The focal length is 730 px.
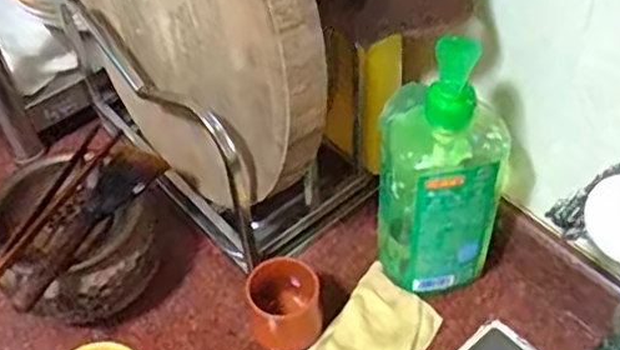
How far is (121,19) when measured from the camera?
2.180 ft

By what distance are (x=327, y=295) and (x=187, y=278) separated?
0.132 m

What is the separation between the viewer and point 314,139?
0.555 meters

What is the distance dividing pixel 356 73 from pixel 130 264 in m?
0.247

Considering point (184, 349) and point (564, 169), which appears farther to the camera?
point (184, 349)

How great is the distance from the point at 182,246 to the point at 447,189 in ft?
0.873

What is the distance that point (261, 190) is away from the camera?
0.593m

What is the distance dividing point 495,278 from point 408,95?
0.211 m

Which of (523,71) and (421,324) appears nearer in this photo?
(523,71)

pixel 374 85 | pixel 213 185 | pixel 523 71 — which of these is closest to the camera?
pixel 523 71

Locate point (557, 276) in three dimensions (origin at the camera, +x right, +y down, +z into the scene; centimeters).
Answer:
(21.7, 8.9, 64.6)

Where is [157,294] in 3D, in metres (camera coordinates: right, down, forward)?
(-0.140, 0.110, 0.668)

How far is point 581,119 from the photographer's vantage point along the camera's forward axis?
1.794 feet

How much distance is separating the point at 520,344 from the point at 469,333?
0.047m

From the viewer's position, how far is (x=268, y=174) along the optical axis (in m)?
0.572

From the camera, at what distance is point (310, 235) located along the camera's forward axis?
0.704m

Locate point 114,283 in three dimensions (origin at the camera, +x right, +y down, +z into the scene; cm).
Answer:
(-16.3, 9.0, 60.2)

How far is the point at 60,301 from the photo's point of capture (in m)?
0.596

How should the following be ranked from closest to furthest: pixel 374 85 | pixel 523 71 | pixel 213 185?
pixel 523 71 → pixel 374 85 → pixel 213 185

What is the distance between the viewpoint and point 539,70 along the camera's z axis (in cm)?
54.4

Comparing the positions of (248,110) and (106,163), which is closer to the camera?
(248,110)

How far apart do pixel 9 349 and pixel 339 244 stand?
0.317 m

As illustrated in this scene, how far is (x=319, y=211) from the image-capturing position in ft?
2.268
